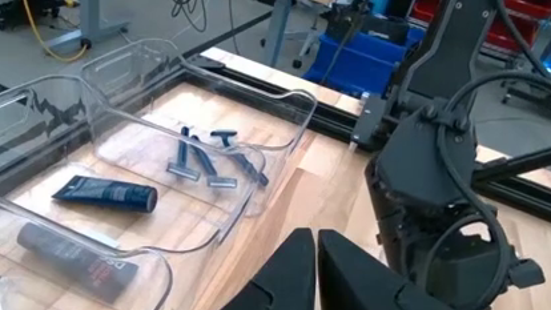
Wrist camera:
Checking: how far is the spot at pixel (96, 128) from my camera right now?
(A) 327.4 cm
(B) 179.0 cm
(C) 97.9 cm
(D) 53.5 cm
D
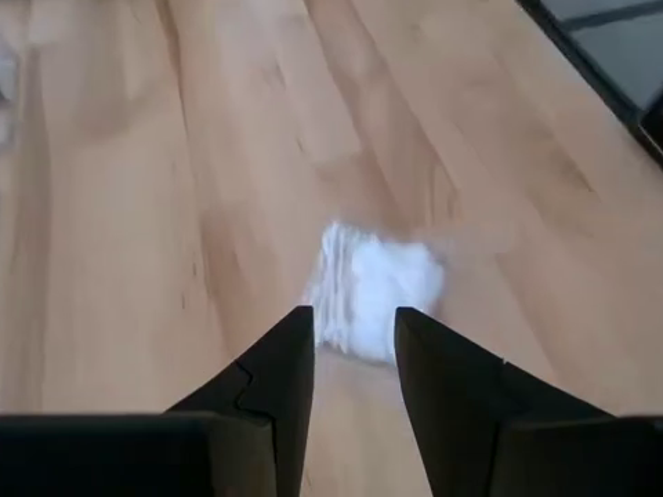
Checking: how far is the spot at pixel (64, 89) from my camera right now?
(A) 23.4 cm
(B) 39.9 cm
B
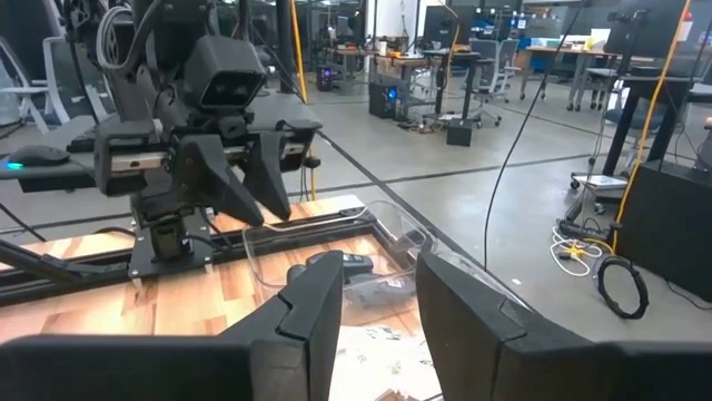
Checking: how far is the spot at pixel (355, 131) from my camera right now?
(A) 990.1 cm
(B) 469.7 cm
B
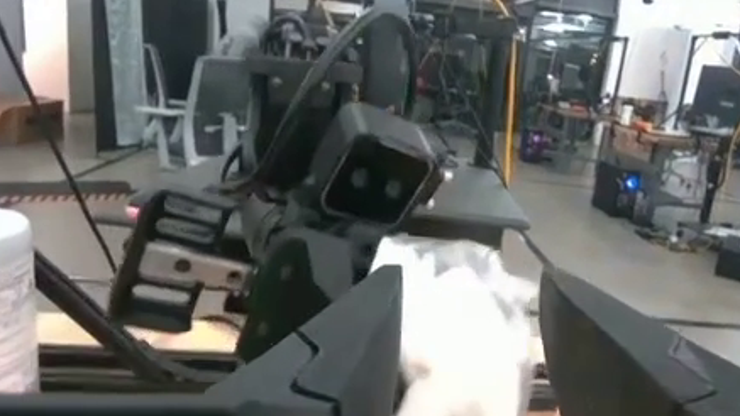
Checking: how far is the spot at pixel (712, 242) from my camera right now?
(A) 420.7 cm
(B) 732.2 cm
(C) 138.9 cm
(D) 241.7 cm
A
